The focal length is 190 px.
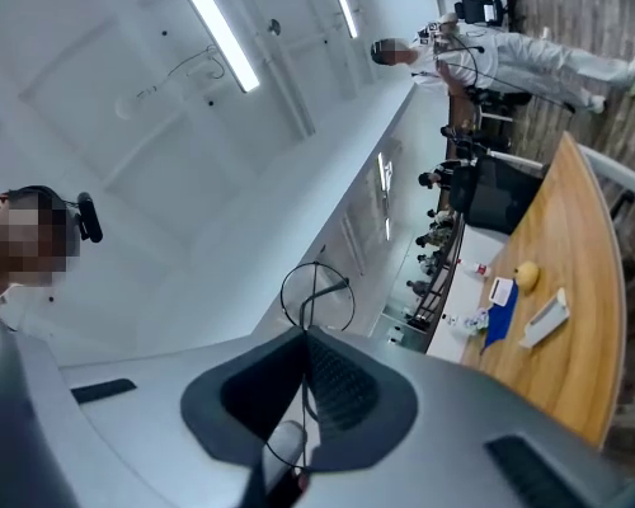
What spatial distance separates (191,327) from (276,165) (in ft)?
7.951

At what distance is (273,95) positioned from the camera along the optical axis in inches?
87.93

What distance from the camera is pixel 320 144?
2.600 m

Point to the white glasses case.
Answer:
(546,323)

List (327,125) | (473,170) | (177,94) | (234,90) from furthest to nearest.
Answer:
(327,125), (234,90), (177,94), (473,170)

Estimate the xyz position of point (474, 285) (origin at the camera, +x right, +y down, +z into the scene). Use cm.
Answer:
(100.8, 21.9, 105.9)

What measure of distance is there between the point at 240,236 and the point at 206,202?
758mm

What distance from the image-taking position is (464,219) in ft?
4.096

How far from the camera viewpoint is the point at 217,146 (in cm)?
202.9

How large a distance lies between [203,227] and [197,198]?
1.370 feet

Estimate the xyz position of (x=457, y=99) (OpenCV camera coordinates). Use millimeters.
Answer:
(3180, -3272, 2921)

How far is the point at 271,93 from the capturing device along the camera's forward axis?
2.190 metres

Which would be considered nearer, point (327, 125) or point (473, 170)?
point (473, 170)

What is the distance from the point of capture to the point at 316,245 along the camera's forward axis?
5.979 feet

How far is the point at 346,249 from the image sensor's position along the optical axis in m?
5.368

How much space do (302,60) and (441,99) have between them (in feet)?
10.485

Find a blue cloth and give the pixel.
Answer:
(501, 318)

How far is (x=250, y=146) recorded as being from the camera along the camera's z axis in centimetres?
236.6

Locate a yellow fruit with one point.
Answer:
(527, 276)
